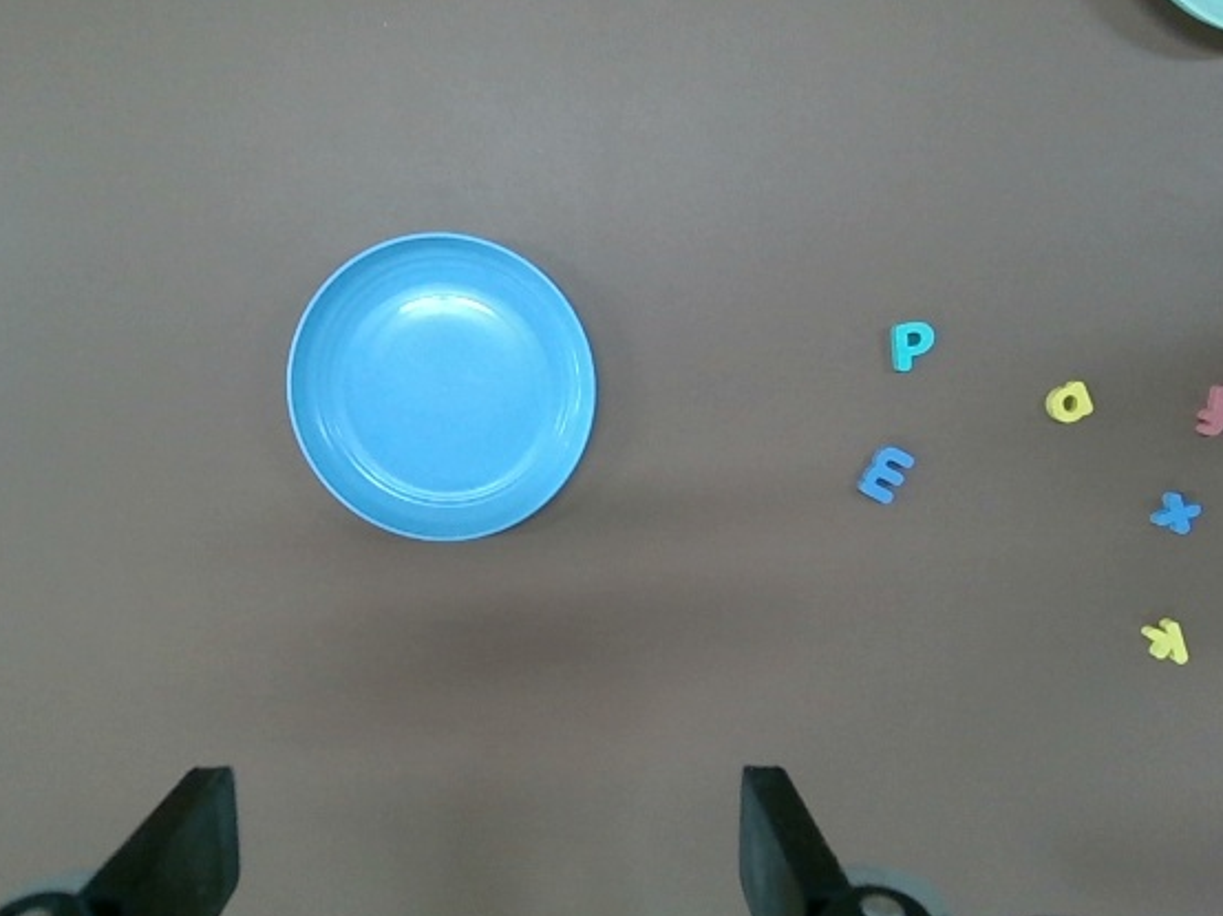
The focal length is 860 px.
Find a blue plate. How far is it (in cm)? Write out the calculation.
Pixel: (442, 380)
Endpoints: (288, 387), (594, 387)
Size in pixels = 594 - 288 = 306 px
Real size ~ 19.7 cm
Distance from the camera = focal length * real size / size in pixels = 860 * 19.7 / 306 = 55.4 cm
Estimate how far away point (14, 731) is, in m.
0.619
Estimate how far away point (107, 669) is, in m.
0.610
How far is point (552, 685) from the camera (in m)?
0.610
